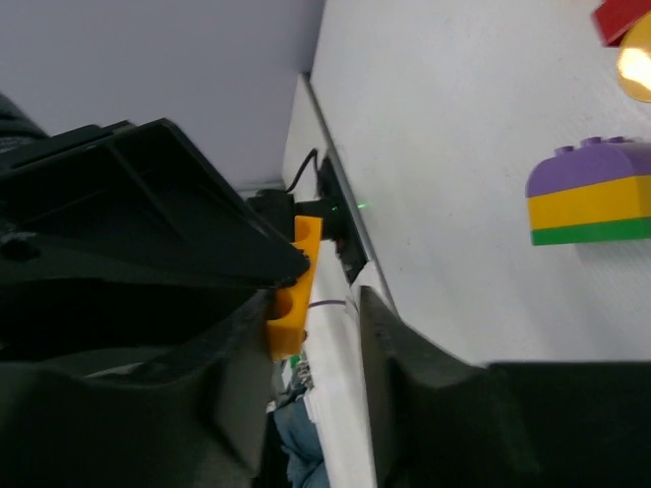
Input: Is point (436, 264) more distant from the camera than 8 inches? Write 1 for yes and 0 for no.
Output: 1
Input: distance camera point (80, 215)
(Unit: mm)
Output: 128 millimeters or so.
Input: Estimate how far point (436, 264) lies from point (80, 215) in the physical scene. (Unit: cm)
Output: Close to 32.3 centimeters.
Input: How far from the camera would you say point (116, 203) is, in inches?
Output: It's 5.2 inches away.
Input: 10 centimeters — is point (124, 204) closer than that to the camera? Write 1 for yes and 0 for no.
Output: 0
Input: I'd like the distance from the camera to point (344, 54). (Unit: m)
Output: Point (344, 54) sits about 0.546 meters away.
